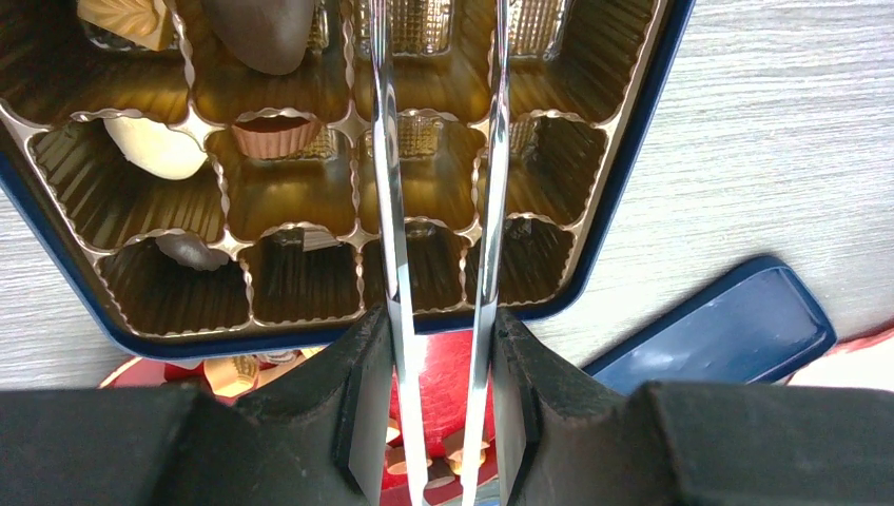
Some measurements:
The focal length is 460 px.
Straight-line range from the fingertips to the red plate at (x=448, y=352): 0.16 m.
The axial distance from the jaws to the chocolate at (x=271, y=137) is 0.04 m.
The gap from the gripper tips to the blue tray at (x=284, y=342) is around 0.07 m.
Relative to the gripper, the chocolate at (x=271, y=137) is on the left.
